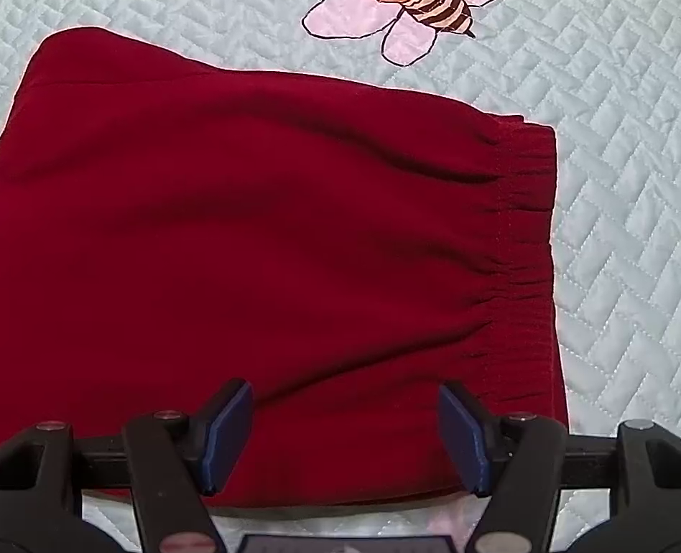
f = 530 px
camera-to-pixel 656,202 distance: 24.8 cm
depth reading for pixel 488,134: 22.1 cm
sensor-to-pixel 211,288 distance: 22.2 cm
foreground pick, pixel 110,10 vs pixel 27,242: pixel 27,242
distance from pixel 110,10 to pixel 211,288: 24.1 cm
est. distance pixel 488,134 to pixel 318,216: 8.2 cm
pixel 496,37 depth: 28.9 cm
